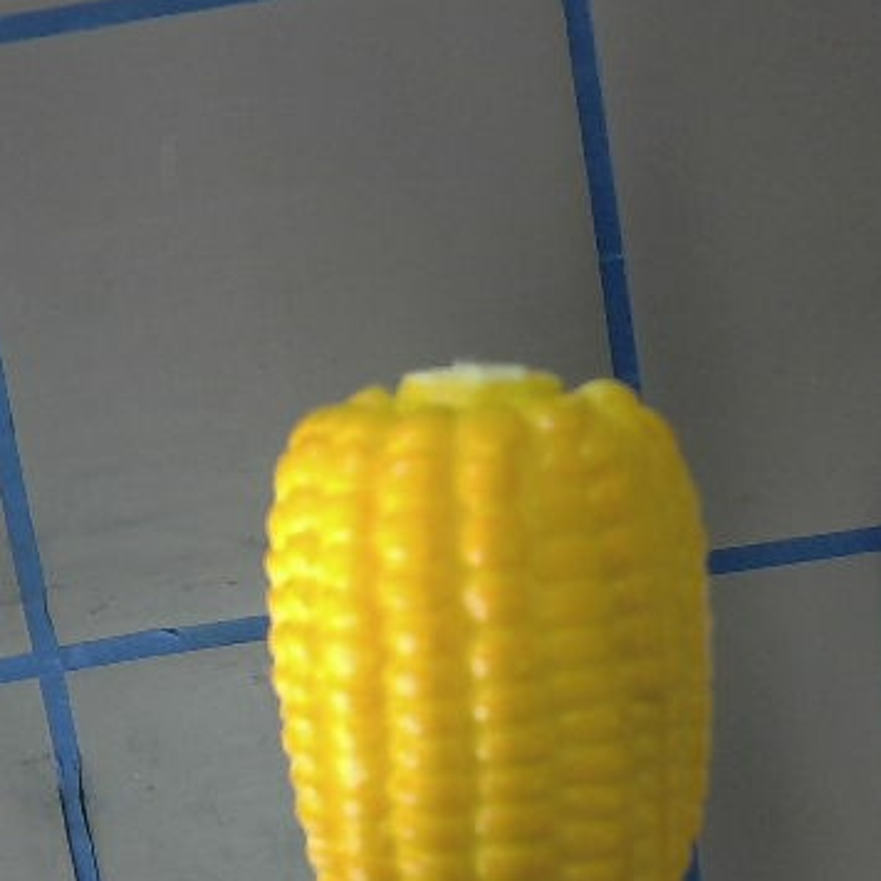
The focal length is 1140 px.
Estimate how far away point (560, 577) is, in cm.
11.5
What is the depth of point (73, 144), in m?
0.429
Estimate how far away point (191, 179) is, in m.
0.430
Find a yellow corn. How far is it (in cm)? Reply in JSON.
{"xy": [486, 560], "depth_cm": 11.4}
